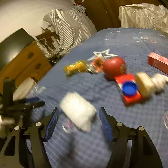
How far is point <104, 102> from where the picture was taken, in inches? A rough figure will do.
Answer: 8 inches
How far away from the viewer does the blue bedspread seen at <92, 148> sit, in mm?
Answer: 120 millimeters
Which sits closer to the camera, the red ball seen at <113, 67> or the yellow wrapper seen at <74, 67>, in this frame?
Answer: the red ball
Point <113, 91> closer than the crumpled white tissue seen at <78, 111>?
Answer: no
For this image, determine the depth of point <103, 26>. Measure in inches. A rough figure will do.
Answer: 76 inches
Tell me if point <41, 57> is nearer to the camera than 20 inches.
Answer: no
